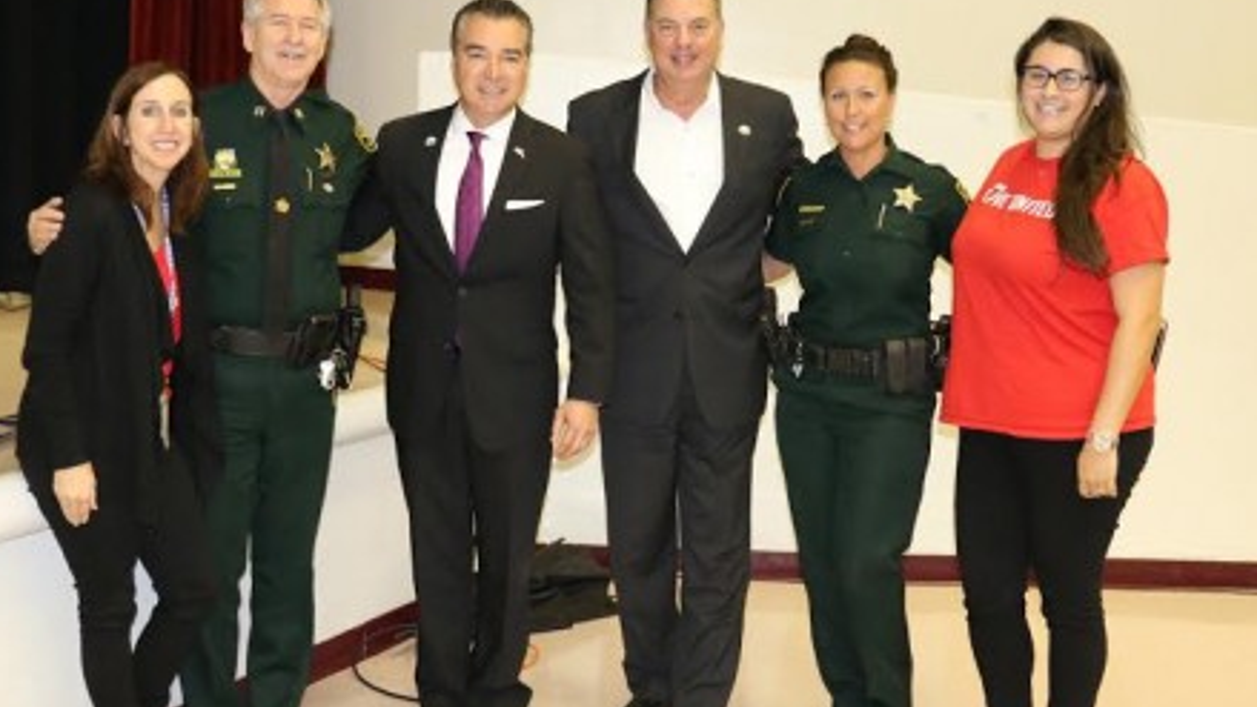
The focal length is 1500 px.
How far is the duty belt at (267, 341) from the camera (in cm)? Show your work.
Edge pixels: (212, 345), (338, 333)
Physical size: about 24.5 cm
Apparent size = sqrt((338 - 212)^2 + (345 - 333)^2) = 127 px
Distance from the camera = focal length * physical size / apparent size = 1500 * 24.5 / 127 = 289.4 cm
